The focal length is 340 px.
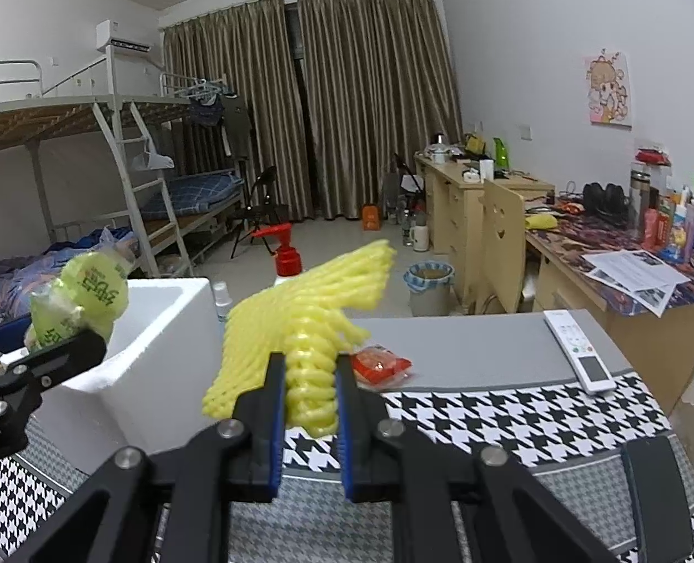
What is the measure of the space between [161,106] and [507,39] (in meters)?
2.62

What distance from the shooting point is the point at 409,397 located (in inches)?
14.71

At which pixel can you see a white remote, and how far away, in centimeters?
(581, 351), 37.7 centimeters

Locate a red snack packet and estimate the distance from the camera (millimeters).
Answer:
[381,365], 394 millimeters

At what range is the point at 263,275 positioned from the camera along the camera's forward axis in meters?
2.58

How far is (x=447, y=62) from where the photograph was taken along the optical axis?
3.00 meters

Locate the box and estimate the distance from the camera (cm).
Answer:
(154, 343), 22.6 cm

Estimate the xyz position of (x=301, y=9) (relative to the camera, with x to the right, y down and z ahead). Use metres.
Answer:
(-0.397, -2.963, 2.812)

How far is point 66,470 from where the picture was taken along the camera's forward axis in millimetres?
244

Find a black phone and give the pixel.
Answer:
(659,498)

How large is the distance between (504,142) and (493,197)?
1484mm

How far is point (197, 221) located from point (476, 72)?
278.7cm

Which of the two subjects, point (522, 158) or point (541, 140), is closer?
point (541, 140)

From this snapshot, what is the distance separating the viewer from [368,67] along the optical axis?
309.3 cm

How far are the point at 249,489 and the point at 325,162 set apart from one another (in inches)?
148.00

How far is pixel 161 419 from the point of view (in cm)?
22.6

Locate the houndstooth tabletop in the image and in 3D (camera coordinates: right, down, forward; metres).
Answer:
(476,415), at (0.145, 0.146, 0.338)

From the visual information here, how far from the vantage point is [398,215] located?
334.1 cm

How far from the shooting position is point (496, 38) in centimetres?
182.6

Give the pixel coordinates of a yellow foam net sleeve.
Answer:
(309, 309)

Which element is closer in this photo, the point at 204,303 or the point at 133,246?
the point at 204,303

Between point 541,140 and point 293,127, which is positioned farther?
point 293,127

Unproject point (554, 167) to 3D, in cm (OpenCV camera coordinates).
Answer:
(114.9, -60.6, 153.3)
